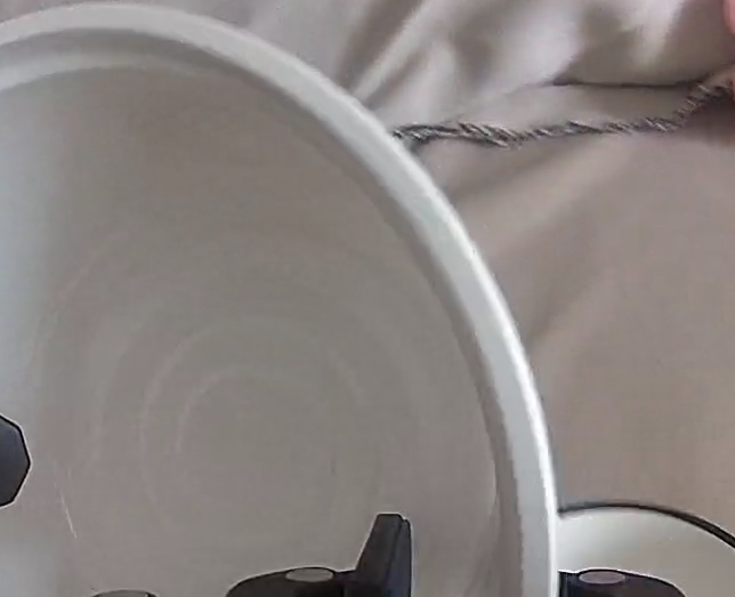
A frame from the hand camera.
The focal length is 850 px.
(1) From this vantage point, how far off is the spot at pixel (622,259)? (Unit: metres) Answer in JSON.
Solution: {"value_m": 0.432}
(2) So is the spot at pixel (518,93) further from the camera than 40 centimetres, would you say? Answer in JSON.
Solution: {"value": true}
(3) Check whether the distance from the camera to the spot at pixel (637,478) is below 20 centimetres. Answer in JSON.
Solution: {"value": false}
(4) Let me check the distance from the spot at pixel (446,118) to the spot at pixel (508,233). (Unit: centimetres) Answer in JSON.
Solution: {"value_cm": 9.9}
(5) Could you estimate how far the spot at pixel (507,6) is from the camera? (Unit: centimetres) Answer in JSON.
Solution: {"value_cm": 47.0}
